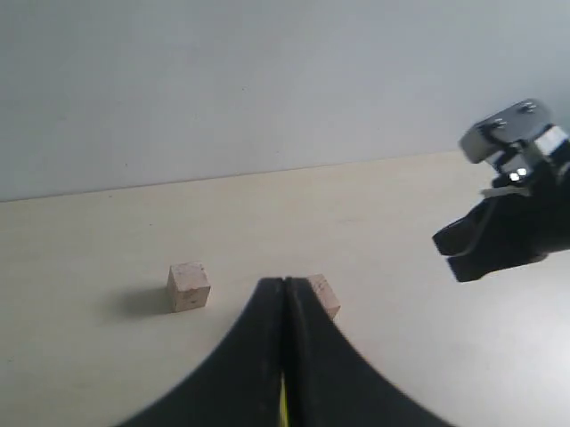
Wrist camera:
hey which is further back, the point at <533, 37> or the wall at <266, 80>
Probably the point at <533, 37>.
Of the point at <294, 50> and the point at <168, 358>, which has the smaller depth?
The point at <168, 358> is nearer the lens.
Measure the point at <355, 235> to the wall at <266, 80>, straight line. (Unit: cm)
roughly 28.3 centimetres
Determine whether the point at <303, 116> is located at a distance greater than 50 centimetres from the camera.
Yep
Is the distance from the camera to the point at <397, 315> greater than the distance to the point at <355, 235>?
Nope
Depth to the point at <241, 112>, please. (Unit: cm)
It's about 66.2 centimetres away.
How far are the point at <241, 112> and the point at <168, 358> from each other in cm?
It's about 35.9 centimetres.
